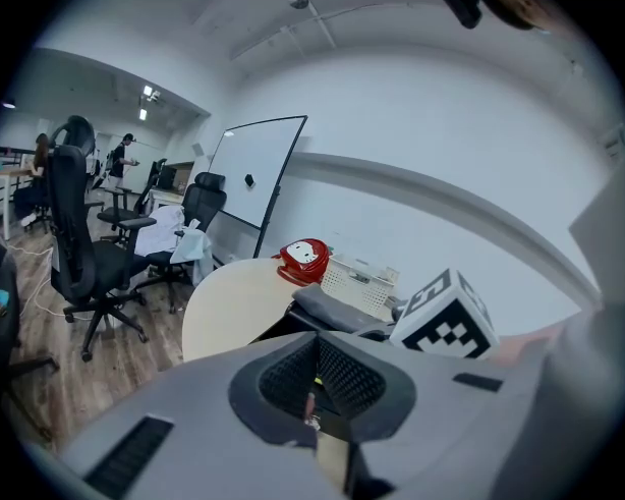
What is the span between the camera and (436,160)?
2.144 feet

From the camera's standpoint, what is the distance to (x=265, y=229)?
1010 mm

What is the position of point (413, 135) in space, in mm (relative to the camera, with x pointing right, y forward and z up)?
(607, 704, 693)

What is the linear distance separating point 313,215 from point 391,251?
2.003ft

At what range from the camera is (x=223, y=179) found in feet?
4.096

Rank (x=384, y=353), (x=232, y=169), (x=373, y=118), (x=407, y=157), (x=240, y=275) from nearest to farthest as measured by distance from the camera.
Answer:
(x=384, y=353)
(x=240, y=275)
(x=407, y=157)
(x=373, y=118)
(x=232, y=169)

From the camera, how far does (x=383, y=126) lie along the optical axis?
30.94 inches

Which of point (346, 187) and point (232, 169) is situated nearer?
point (346, 187)

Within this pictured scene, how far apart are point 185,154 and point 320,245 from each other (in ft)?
12.586

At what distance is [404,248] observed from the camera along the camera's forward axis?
864 millimetres

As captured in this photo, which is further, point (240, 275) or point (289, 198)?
point (289, 198)

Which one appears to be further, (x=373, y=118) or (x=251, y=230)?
(x=251, y=230)

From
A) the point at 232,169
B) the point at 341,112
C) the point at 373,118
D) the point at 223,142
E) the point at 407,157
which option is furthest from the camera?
the point at 223,142

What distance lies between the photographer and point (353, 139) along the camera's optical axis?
0.874 m

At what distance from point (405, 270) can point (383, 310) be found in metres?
0.385

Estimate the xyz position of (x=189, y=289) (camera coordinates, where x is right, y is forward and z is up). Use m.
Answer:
(-1.204, 1.250, -0.385)

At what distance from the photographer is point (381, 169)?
2.825 feet

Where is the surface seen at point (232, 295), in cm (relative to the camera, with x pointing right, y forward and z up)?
(-20.2, 35.3, -11.5)

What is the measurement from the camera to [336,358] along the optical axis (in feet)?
0.263

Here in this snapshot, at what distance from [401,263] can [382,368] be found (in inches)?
38.06

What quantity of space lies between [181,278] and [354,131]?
1895mm

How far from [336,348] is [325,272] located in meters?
0.468

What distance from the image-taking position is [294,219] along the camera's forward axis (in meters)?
1.217
